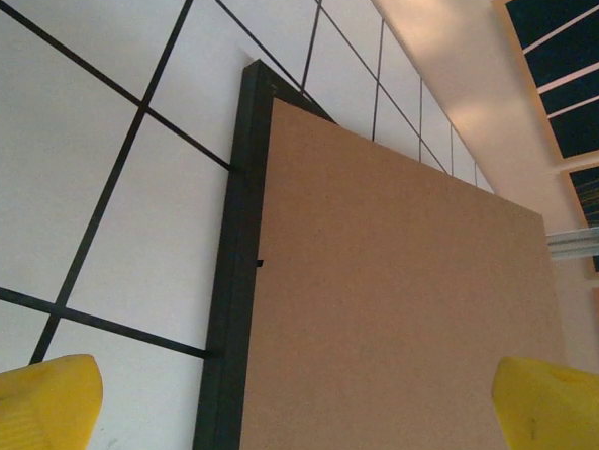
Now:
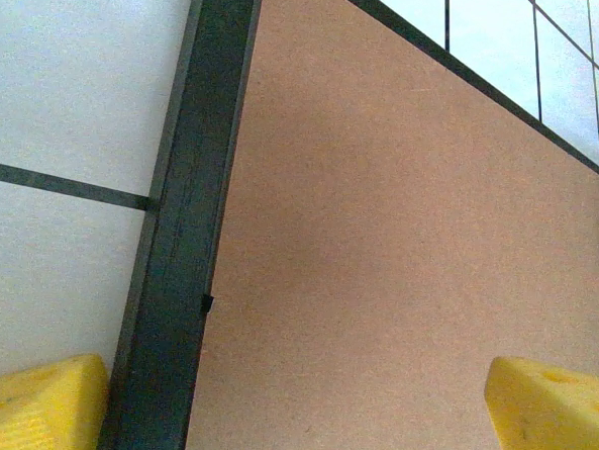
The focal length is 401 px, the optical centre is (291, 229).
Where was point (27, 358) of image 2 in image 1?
[191, 221]
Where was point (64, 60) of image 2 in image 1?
[217, 103]
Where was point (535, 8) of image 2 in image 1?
[421, 140]
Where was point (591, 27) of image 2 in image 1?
[452, 161]
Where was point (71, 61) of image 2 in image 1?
[220, 104]
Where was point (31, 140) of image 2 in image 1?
[203, 132]
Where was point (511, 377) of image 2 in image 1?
on the gripper
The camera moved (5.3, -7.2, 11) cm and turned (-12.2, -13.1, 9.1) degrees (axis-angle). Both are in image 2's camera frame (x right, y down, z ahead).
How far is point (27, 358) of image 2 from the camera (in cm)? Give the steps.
Match in image 1: (191, 221)
Lens distortion: small
Without the rotation = (191, 221) rotated by (12.2, 13.1, -9.1) degrees = (277, 144)
Disparity in x = 277 - 27 = 250 px
Pixels from centre = 277 - 291 = -14 px
Depth = (focal length * move right - pixels from centre * move ahead) / disparity = (401 * 5.3 - (-14) * 11) / 250 = (2125.3 - (-154)) / 250 = 2279.3 / 250 = 9.1 cm
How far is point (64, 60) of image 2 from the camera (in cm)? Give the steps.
Match in image 1: (217, 103)
Lens distortion: small
Without the rotation = (217, 103) rotated by (12.2, 13.1, -9.1) degrees = (280, 12)
Disparity in x = 280 - 64 = 216 px
Pixels from centre = 280 - 291 = -11 px
Depth = (focal length * move right - pixels from centre * move ahead) / disparity = (401 * 5.3 - (-11) * 11) / 216 = (2125.3 - (-121)) / 216 = 2246.3 / 216 = 10.4 cm
